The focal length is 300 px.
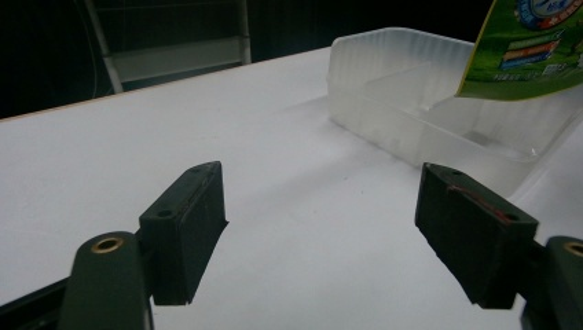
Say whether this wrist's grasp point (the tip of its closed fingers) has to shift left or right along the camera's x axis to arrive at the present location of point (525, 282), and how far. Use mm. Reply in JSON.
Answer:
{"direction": "right", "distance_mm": 41}

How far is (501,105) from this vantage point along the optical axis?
0.33m

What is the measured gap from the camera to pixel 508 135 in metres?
0.33

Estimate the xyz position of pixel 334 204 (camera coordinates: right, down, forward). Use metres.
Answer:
(0.037, 0.033, 0.257)

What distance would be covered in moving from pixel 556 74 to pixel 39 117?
0.54 meters

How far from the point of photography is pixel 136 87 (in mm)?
1590

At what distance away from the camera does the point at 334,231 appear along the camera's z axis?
23.4cm

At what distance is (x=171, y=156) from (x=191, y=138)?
0.04 metres

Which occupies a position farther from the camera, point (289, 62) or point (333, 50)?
point (289, 62)

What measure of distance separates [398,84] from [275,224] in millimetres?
230

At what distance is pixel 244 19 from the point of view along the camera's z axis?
5.774 feet

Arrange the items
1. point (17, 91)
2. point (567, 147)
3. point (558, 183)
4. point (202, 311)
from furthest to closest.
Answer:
1. point (17, 91)
2. point (567, 147)
3. point (558, 183)
4. point (202, 311)

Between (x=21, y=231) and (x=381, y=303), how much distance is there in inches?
10.52

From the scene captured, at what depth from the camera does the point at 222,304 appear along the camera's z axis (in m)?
0.18

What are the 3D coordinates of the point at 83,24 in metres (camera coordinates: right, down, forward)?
(-0.948, -0.643, 1.345)

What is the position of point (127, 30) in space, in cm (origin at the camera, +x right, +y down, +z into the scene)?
(-79.5, -65.0, 143.0)

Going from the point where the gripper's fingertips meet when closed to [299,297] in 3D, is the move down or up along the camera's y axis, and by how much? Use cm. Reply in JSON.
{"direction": "down", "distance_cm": 7.7}

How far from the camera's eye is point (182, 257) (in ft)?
0.22

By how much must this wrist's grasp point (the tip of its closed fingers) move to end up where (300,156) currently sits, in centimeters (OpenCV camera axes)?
(0.0, -1.7, 19.9)

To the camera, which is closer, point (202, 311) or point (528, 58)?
point (202, 311)

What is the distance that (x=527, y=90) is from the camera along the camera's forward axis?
0.24 meters

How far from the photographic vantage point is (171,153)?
31.1cm

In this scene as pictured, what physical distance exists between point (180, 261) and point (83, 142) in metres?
0.33

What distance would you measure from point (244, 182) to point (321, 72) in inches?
12.36

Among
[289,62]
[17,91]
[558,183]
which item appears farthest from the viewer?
[17,91]

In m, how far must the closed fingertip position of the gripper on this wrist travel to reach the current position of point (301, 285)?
0.11

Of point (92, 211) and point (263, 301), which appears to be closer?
point (263, 301)
